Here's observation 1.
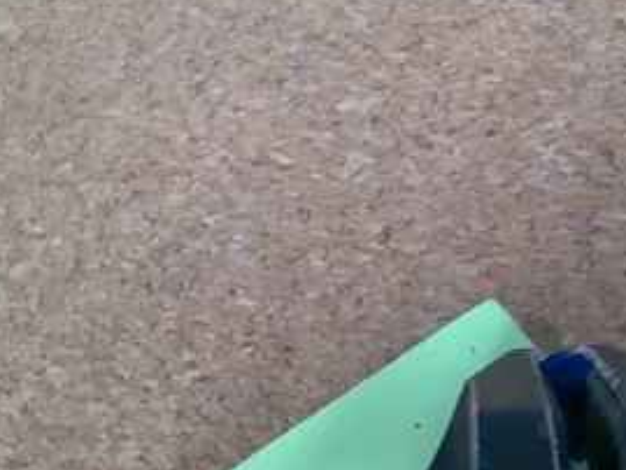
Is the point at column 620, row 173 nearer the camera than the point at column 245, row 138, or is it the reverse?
the point at column 620, row 173
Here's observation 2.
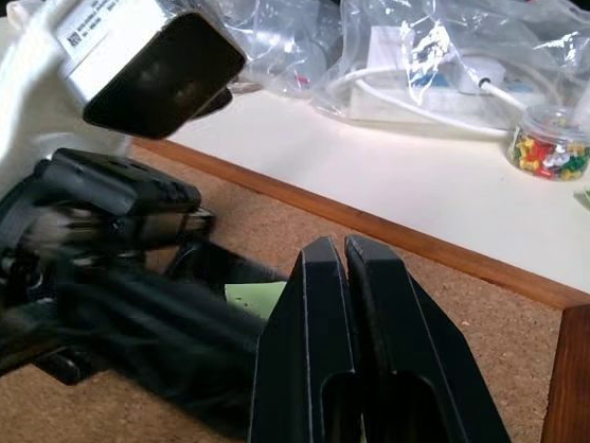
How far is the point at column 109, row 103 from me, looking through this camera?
roughly 11.0 cm
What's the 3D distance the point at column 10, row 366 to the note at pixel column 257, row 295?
roughly 6.9 cm
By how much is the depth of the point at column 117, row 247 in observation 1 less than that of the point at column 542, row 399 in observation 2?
2.3 cm
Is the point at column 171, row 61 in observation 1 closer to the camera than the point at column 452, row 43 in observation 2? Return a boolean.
true
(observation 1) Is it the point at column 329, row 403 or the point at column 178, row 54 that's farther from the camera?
the point at column 178, row 54
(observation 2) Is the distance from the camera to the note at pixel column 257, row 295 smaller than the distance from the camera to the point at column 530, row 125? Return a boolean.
true
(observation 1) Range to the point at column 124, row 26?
roughly 18.8 cm
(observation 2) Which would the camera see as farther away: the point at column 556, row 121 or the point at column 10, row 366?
the point at column 556, row 121
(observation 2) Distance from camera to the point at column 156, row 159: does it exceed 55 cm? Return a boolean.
false
